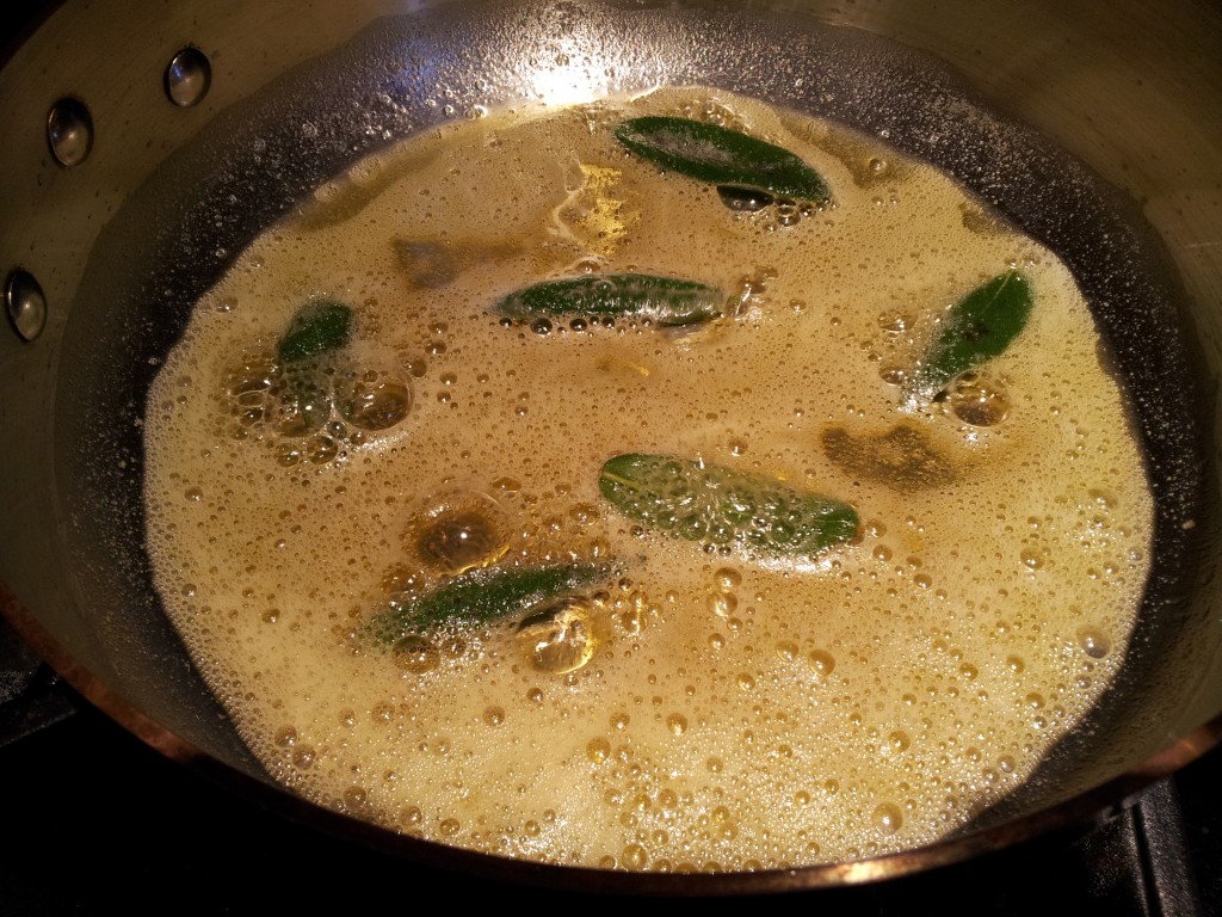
The fried sage leaf at (723, 505) — depth in mm? Return JSON. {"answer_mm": 282}
Roughly how much farther back than the spot at (673, 726) is the spot at (155, 246) in mm? Return JSON. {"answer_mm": 53}
What distance is there between the spot at (803, 562) and the fried sage leaf at (723, 505) in mm? Return JSON. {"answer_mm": 19}
Estimate the distance between the camera and the spot at (629, 757). (in mm) Return JSON. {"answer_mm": 253}
Need depth of the spot at (803, 562) from the camera. (in mm) Return JSON. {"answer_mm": 276}
The spot at (155, 246) from the spot at (629, 757), distance in mm? Return JSON. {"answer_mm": 151}
